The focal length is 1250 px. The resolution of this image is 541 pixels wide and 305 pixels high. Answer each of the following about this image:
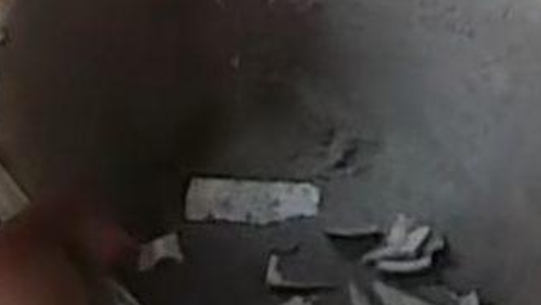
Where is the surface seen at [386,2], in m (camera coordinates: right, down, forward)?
(0.052, -0.067, 0.567)

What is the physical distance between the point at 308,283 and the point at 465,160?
3.61 inches

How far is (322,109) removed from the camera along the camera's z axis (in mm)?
623

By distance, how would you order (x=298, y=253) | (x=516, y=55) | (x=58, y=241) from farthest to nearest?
1. (x=298, y=253)
2. (x=516, y=55)
3. (x=58, y=241)

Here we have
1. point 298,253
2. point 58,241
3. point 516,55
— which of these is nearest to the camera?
point 58,241

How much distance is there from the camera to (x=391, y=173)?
0.62 metres

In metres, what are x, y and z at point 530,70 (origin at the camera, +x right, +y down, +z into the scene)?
(0.107, -0.034, 0.524)

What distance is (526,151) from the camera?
543 mm

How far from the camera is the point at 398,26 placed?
57.1cm

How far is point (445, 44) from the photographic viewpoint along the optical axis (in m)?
0.56

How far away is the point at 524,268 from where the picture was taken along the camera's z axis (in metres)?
0.54

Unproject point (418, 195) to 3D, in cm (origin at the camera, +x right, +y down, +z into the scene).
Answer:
(7.0, 2.0, 60.0)

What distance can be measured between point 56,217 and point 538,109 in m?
0.21

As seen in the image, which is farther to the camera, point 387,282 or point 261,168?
point 261,168

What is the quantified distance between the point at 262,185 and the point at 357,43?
85 millimetres

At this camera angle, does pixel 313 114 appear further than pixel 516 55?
Yes

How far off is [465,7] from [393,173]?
0.369 feet

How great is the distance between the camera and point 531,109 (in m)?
0.53

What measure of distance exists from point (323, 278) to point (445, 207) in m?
0.07

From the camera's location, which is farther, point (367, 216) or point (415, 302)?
point (367, 216)

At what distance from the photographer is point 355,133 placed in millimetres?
632

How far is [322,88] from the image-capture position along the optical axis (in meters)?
0.62

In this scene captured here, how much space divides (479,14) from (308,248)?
0.440 ft
